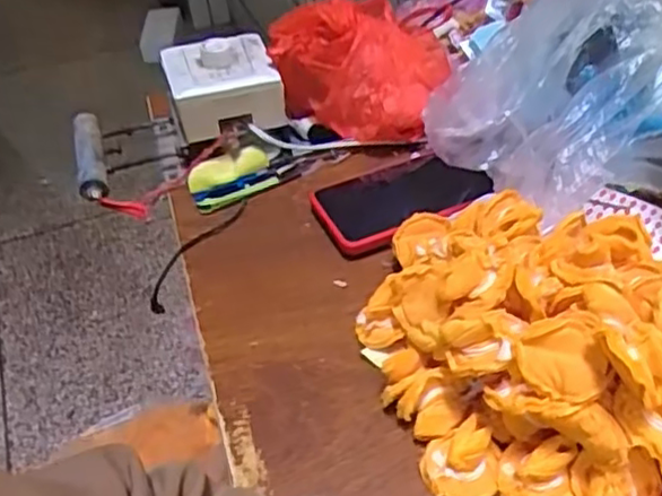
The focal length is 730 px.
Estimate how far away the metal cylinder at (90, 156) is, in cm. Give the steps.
Opposite edges: (85, 112), (94, 201)
Physical size ~ 7.8 cm
Size in pixels = sqrt((94 - 85)**2 + (201 - 112)**2) = 89 px
Distance from the camera = focal length * physical size / size in pixels = 730 * 7.8 / 89 = 64.0 cm
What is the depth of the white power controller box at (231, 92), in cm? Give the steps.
Opposite edges: (171, 97), (280, 76)
Physical size ~ 9.4 cm
Size in pixels = sqrt((280 - 171)**2 + (97 - 76)**2) = 111 px
Distance from the camera = focal length * physical size / size in pixels = 730 * 9.4 / 111 = 61.8 cm
